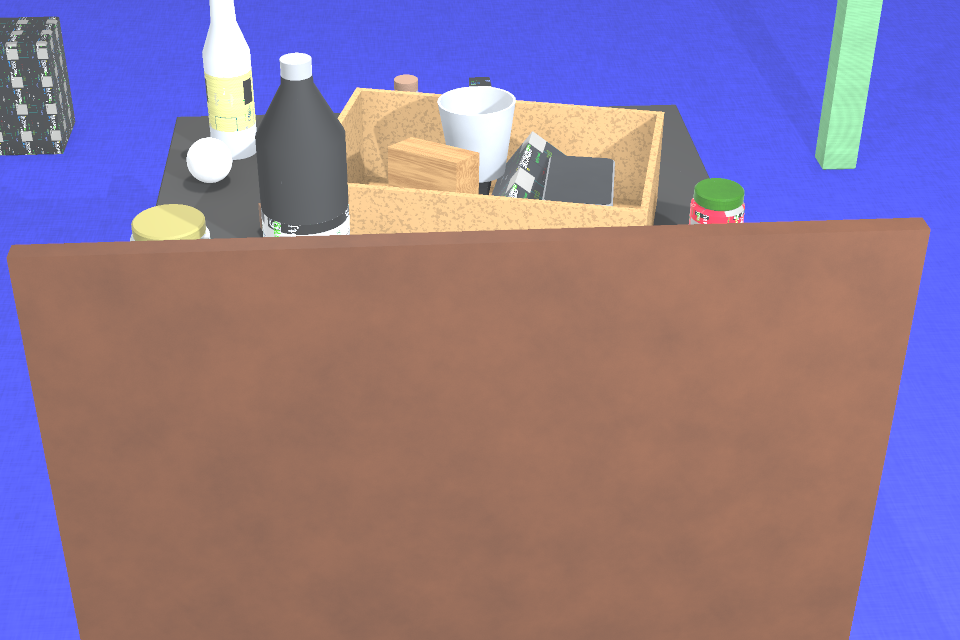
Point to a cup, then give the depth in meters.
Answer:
[480, 127], 1.670 meters

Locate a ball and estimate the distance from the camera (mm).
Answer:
(209, 160), 1801 mm

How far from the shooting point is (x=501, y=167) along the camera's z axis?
172.1 centimetres

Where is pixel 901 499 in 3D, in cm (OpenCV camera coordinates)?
(72.2, 30.8, 248.6)

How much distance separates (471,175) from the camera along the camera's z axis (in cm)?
165.9

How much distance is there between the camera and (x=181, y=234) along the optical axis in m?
1.518

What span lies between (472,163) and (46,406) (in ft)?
2.093

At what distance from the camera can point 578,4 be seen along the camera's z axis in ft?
14.747

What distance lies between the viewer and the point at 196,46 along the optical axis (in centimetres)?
418.2

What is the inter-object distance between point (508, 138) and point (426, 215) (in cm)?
19.0

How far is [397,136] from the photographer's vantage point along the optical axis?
1814 mm

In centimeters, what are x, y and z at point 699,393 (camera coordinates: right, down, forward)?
(18.5, 6.2, 122.1)

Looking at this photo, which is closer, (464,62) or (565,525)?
(565,525)

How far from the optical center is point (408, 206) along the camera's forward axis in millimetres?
1573

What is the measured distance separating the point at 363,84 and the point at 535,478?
9.313 ft

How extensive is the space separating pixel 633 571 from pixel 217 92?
87.4cm

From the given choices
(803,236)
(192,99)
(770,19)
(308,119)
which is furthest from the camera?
(770,19)

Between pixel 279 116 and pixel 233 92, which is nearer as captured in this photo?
pixel 279 116

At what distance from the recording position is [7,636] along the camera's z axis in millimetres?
2196
